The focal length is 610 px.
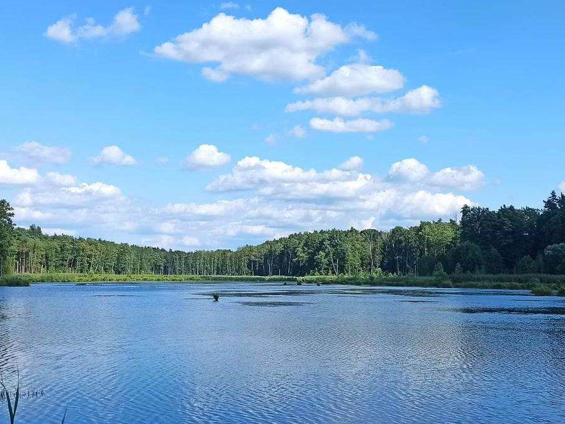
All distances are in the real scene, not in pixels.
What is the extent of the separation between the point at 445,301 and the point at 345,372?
50.5 m

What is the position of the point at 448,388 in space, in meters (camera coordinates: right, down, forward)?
(5.53, 5.89, 20.13)

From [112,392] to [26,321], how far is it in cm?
2672

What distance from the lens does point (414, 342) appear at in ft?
105

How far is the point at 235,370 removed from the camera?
23.7 metres

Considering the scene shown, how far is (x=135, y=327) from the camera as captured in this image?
40.3 metres

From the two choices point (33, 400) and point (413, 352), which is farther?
point (413, 352)

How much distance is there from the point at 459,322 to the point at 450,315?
633cm

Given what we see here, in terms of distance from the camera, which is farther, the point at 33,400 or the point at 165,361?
the point at 165,361

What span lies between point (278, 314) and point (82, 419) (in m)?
36.1

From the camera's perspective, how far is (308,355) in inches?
1087

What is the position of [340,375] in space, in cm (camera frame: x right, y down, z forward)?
(216, 606, 2244)

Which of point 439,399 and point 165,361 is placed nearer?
point 439,399

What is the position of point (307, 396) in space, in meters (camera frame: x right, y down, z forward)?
(0.80, 5.72, 18.82)

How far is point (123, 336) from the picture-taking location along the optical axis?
34.9m

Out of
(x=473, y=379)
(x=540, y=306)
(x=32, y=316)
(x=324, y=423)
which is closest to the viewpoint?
(x=324, y=423)

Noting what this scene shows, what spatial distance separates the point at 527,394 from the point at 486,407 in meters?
2.59

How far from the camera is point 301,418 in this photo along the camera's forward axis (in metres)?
16.2

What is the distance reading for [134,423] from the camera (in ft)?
51.2

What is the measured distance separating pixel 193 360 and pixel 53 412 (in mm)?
9785

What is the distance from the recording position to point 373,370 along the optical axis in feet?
77.0

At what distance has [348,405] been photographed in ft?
58.1

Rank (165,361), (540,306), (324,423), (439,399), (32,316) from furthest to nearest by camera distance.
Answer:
(540,306)
(32,316)
(165,361)
(439,399)
(324,423)
